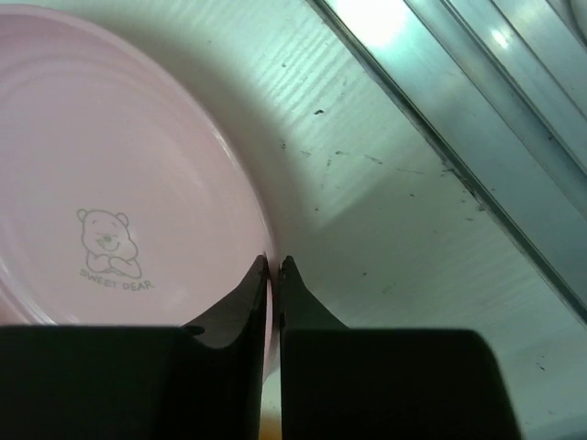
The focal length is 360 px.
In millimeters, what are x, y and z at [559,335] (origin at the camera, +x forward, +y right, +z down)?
(137, 103, 42)

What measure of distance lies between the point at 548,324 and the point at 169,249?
0.161 metres

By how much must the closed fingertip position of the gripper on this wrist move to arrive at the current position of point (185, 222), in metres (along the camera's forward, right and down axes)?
(0.008, -0.041, -0.018)

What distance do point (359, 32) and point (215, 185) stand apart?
78 mm

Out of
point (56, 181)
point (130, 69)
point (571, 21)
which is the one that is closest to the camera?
point (571, 21)

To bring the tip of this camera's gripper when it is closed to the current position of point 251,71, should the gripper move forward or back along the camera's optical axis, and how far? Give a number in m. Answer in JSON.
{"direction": "back", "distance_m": 0.019}

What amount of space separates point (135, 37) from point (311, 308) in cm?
12.3

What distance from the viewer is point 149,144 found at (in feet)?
0.486

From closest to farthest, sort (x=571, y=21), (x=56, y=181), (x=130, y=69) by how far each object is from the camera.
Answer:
(x=571, y=21) → (x=130, y=69) → (x=56, y=181)

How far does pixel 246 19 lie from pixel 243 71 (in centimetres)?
1.7

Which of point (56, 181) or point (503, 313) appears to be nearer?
point (503, 313)

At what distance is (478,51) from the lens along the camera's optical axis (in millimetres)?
115

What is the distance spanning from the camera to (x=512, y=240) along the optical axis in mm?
131

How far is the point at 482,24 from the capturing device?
0.113m

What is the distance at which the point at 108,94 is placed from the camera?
14.5cm

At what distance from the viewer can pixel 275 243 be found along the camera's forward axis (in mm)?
154

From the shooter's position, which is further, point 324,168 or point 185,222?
point 185,222

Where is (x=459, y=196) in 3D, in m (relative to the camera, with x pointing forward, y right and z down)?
(0.129, 0.060, -0.010)

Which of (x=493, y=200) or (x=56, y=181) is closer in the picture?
(x=493, y=200)

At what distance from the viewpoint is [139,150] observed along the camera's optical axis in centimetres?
15.0

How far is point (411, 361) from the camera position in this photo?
0.031 meters

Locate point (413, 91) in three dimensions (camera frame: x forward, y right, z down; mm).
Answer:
(121, 41, -46)

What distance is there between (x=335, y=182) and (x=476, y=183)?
0.051 m

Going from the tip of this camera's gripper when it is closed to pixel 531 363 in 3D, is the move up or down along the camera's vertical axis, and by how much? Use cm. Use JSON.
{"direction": "down", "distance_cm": 4.0}

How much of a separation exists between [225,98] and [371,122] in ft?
0.184

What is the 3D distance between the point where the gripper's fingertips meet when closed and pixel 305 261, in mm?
12

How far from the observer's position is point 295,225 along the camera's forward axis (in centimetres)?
14.9
